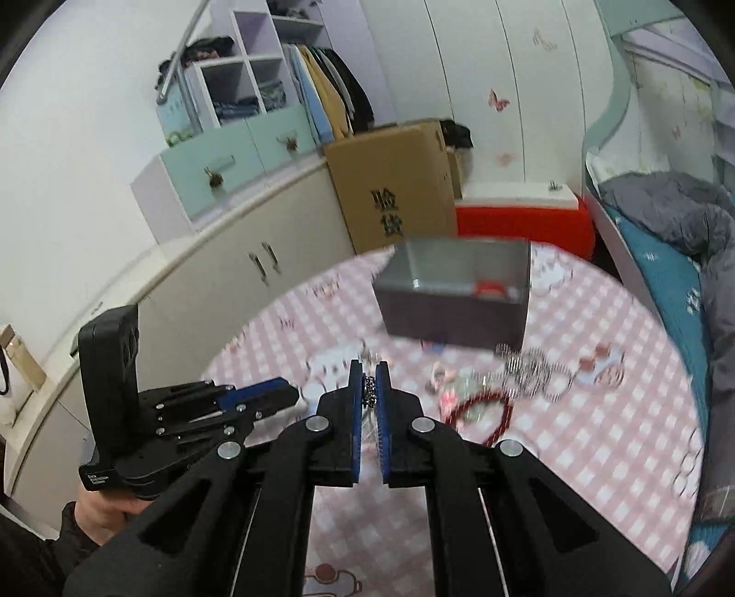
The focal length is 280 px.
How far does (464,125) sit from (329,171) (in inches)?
34.20

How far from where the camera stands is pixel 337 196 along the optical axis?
47.88 inches

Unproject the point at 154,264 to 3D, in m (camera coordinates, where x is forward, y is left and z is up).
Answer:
(0.680, 0.643, 0.104)

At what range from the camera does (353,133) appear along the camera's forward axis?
51.10 inches

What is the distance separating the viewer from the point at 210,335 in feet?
2.39

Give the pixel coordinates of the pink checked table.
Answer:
(597, 450)

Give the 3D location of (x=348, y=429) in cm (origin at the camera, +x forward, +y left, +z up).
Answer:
(7.7, 0.5, -3.8)

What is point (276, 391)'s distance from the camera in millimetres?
196

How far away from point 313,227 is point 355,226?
227mm

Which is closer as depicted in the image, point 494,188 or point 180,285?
point 180,285

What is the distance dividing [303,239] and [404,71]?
1.18m

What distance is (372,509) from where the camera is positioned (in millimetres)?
165

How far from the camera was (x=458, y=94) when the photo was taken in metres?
1.22

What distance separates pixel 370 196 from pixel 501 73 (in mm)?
1068

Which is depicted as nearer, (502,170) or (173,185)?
(173,185)

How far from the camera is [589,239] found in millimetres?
1106

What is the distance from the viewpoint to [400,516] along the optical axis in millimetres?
156

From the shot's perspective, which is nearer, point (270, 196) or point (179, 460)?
point (179, 460)

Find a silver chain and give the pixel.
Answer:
(369, 391)
